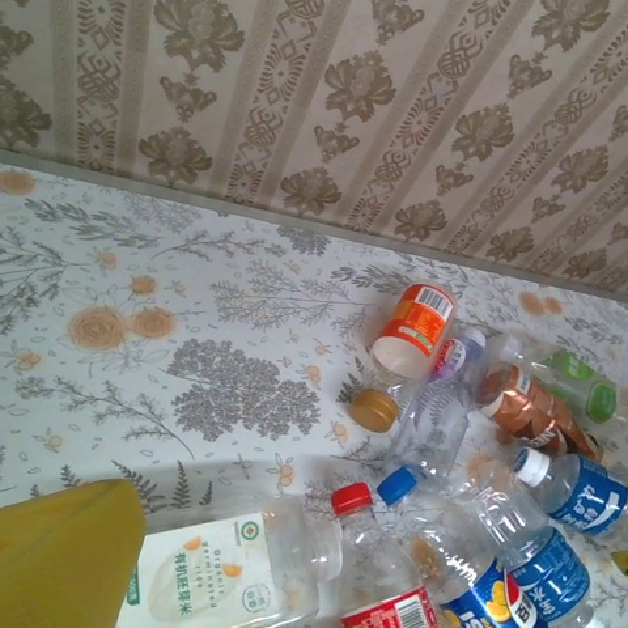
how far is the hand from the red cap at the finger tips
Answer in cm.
30.0cm.

